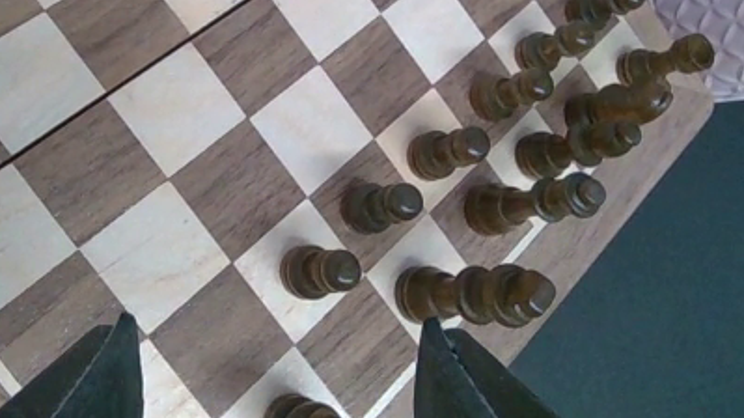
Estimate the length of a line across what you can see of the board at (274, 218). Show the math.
True size ~ 12.2 cm
Edges: (164, 58), (398, 398)
Size in the image = sqrt((398 - 164)**2 + (398 - 58)**2) = 413 px
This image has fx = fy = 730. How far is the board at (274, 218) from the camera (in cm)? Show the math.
Depth = focal length * true size / size in the image = 730 * 12.2 / 413 = 21.6 cm
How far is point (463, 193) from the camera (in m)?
0.241
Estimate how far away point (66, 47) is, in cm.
20.2
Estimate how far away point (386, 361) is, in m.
0.218
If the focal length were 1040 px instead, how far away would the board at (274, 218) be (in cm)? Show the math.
Depth = focal length * true size / size in the image = 1040 * 12.2 / 413 = 30.7 cm
